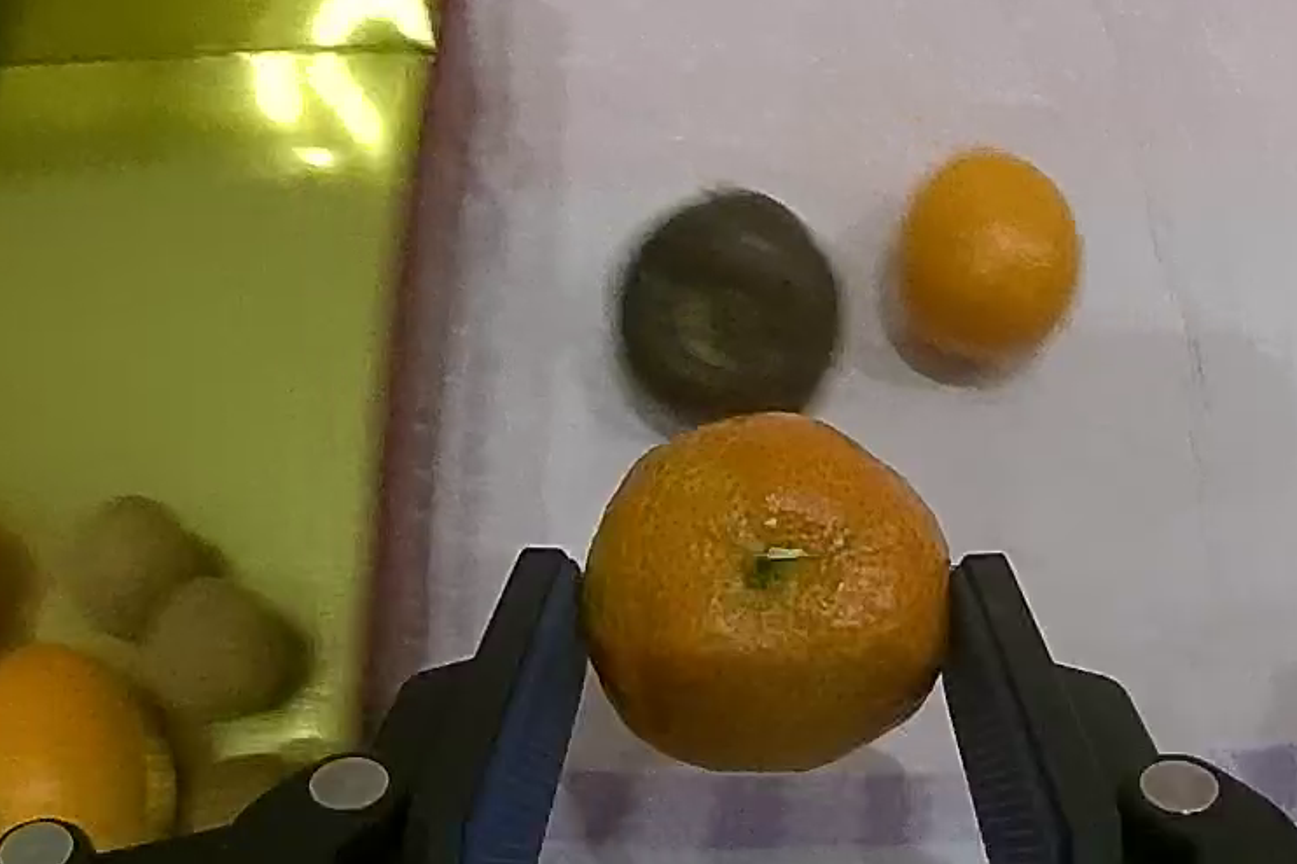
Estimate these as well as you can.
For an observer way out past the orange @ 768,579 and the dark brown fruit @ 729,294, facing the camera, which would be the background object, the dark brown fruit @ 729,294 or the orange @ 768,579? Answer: The orange.
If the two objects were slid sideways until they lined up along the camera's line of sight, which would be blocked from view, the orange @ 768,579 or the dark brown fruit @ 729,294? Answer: The dark brown fruit.
